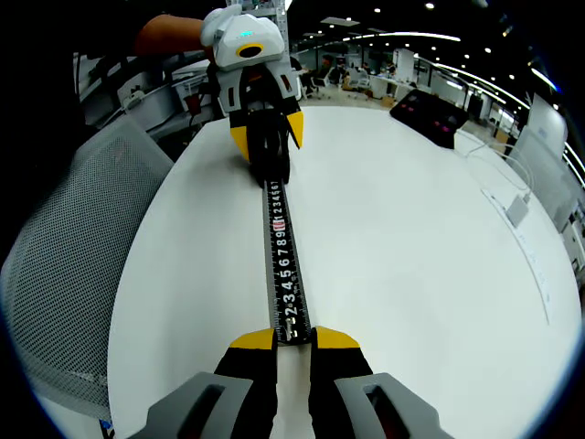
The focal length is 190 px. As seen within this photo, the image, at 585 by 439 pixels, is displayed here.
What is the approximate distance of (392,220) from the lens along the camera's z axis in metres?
0.182

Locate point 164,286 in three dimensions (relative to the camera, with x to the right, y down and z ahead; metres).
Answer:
(-0.125, 0.052, 0.150)

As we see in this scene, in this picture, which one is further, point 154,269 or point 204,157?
point 204,157

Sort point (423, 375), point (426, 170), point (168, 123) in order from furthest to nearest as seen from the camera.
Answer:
1. point (168, 123)
2. point (426, 170)
3. point (423, 375)

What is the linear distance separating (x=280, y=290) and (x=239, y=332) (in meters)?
0.045

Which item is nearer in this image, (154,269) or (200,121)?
(154,269)

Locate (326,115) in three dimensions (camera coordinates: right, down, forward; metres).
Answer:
(0.079, -0.284, 0.406)

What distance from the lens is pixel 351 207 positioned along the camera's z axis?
0.642ft

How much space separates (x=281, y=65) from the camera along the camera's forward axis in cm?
16.9

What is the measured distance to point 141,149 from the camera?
0.259 m

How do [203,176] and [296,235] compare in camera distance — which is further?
[203,176]

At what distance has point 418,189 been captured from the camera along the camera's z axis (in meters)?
0.210

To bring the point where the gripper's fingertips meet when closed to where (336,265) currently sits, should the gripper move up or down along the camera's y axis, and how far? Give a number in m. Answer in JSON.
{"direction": "up", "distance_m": 0.034}

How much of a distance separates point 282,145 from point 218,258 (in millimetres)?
145

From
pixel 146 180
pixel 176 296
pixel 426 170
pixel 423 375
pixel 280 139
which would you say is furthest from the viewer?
pixel 146 180

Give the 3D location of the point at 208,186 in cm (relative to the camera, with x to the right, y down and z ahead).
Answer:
(-12.1, -6.5, 24.9)

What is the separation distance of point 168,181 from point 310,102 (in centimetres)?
348.1

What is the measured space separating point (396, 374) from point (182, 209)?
0.282 metres

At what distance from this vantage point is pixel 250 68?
17.5 centimetres

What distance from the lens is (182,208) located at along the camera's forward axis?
0.730 ft

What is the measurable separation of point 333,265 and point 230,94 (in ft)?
0.756

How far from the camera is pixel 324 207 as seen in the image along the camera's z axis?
19.8cm

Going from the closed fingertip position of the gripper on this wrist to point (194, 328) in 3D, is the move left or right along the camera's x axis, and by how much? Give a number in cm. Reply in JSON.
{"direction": "left", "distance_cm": 8.4}

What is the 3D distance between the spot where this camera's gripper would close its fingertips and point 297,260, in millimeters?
49

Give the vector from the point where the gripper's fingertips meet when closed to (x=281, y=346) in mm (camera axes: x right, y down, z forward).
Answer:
(-13, 16, -9)

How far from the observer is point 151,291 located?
0.146 metres

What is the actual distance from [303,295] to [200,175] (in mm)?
252
